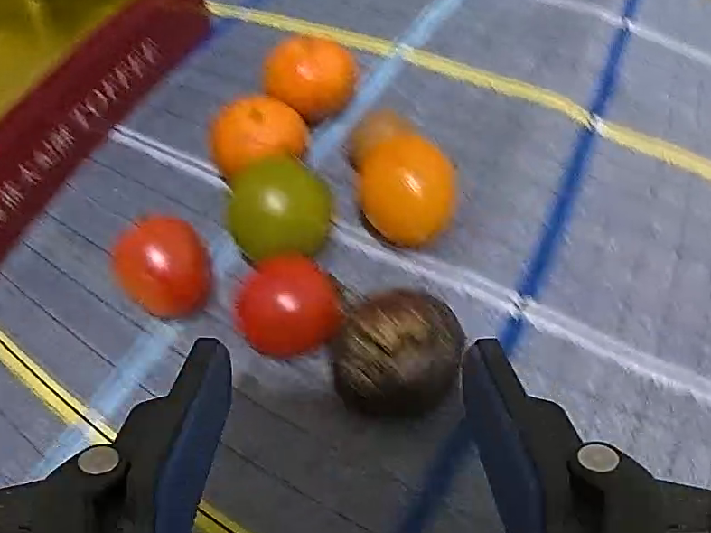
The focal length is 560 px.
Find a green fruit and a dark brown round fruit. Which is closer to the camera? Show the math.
Green fruit: at (281, 203), depth ≈ 17.6 cm
Dark brown round fruit: at (396, 350), depth ≈ 14.8 cm
Compare the depths: 14.8 < 17.6
Answer: dark brown round fruit
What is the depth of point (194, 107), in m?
0.258
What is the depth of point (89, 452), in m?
0.074
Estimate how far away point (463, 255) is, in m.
0.194
